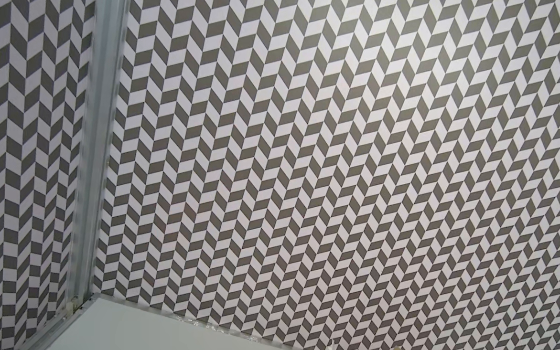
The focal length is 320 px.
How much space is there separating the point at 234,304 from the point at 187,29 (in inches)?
19.03

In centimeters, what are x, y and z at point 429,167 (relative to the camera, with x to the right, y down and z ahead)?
(28.9, -0.9, 60.4)

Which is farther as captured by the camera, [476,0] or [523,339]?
[523,339]

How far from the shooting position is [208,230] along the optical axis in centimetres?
63.6

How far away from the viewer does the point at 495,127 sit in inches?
23.01

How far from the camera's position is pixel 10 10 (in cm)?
40.3

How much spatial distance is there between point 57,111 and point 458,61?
63.1cm

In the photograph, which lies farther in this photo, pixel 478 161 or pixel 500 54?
pixel 478 161

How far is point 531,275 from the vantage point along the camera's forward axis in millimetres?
645

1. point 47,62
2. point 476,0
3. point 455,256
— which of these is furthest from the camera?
point 455,256

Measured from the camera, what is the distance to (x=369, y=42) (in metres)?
0.558

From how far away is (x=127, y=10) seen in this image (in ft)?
1.846

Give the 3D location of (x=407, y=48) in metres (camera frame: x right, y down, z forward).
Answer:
(0.217, -0.191, 0.557)

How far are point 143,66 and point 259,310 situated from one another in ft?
1.575

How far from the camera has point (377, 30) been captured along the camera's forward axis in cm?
55.3

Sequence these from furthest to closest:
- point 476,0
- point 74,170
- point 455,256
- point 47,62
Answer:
point 455,256 > point 74,170 > point 476,0 > point 47,62

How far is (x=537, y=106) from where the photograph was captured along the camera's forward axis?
57.4cm

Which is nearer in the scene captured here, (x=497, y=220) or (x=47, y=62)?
(x=47, y=62)

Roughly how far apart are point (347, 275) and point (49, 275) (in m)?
0.552

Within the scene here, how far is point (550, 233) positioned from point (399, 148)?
38.3cm

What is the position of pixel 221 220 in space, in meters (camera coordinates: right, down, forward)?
(-0.108, 0.090, 0.631)

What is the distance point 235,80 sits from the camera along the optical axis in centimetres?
58.0

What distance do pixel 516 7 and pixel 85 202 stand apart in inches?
30.98
